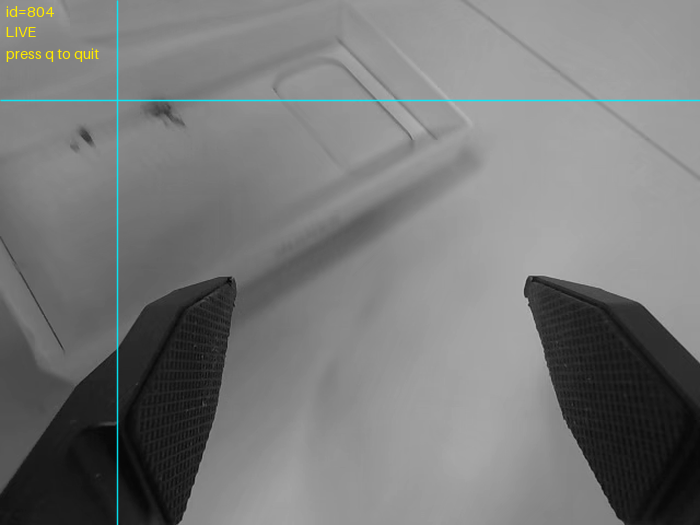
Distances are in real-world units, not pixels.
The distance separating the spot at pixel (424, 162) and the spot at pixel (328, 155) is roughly 46 mm.
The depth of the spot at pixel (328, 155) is 209 mm.
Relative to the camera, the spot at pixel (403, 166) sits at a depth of 192 mm.
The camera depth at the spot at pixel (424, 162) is 203 mm.
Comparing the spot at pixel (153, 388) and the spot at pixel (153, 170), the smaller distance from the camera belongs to the spot at pixel (153, 388).
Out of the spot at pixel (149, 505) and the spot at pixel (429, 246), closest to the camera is the spot at pixel (149, 505).
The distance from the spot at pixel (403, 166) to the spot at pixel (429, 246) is 37 mm.
